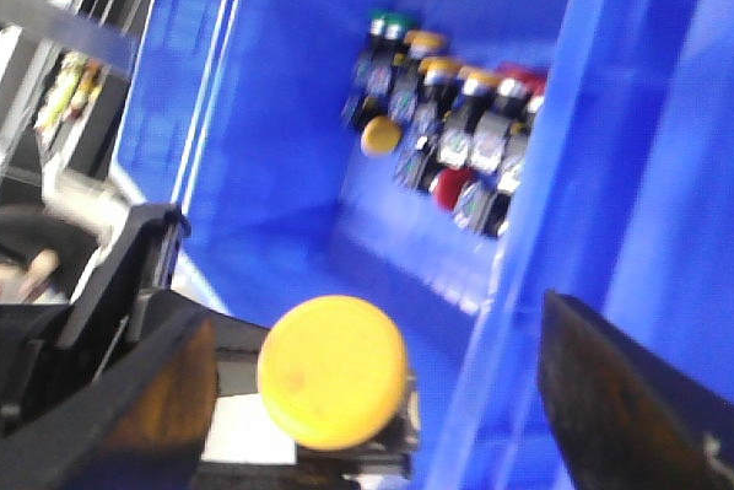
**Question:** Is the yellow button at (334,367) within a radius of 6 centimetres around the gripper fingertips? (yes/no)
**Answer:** yes

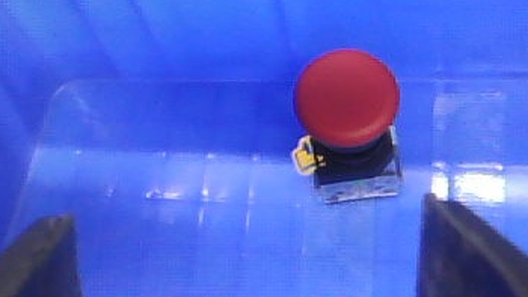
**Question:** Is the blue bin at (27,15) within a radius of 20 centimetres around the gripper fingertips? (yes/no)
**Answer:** no

